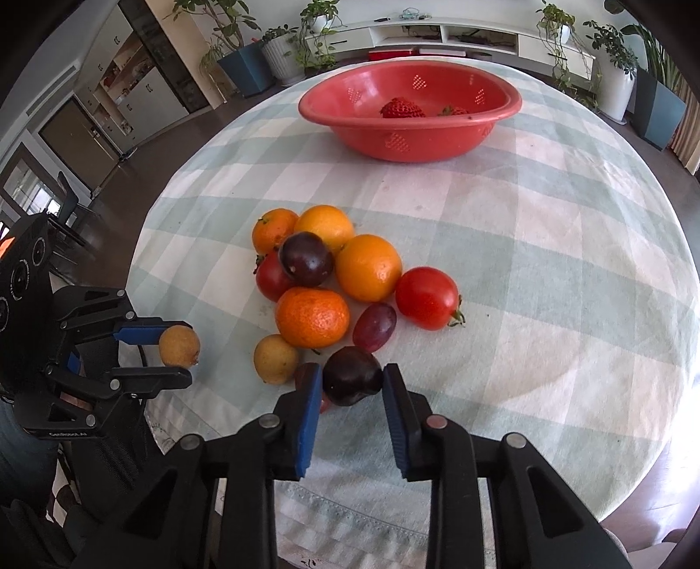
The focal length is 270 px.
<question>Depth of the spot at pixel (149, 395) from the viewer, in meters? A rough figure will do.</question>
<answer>Approximately 0.12 meters</answer>
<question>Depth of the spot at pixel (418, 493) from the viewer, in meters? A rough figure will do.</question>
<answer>Approximately 0.10 meters</answer>
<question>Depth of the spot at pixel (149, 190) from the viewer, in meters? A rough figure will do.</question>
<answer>Approximately 1.66 meters</answer>
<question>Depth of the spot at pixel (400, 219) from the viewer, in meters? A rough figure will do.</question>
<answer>Approximately 0.18 meters</answer>
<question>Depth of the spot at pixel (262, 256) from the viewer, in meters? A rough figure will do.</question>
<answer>Approximately 0.16 meters</answer>
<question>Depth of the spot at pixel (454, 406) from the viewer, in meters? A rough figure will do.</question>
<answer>Approximately 0.12 meters</answer>
